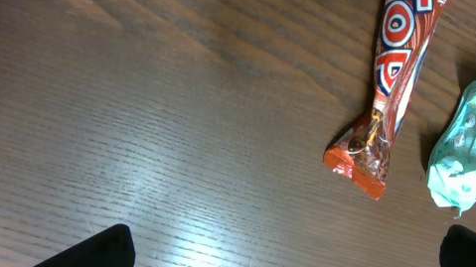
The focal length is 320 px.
Operator: Work out how far the gripper fingertips are from the teal packet at (470, 151).
A: 203 millimetres B: 385 millimetres
Robot: A: 203 millimetres
